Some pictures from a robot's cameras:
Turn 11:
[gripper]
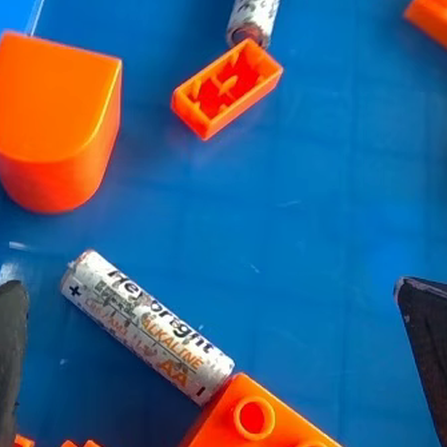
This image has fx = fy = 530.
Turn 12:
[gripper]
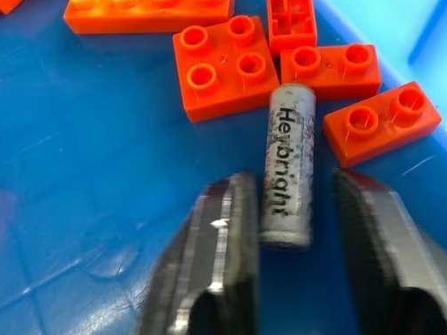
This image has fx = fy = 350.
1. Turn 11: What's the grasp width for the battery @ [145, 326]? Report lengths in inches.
0.5 in
